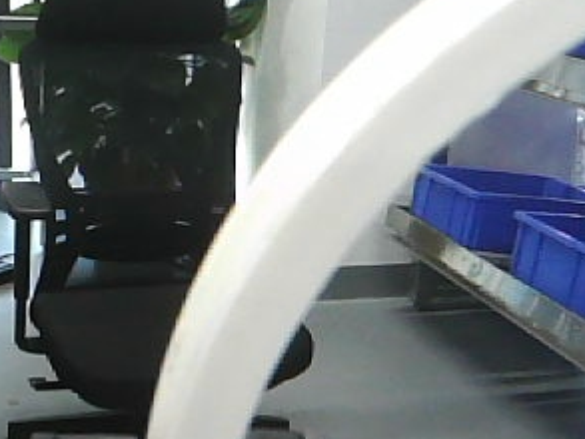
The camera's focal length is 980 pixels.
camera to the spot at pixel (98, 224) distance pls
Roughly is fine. 204 centimetres
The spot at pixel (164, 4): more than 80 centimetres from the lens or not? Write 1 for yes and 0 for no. 1
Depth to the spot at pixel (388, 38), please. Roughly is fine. 9 centimetres
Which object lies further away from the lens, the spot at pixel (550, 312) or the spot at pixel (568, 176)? The spot at pixel (568, 176)
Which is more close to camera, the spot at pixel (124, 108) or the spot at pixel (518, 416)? The spot at pixel (124, 108)
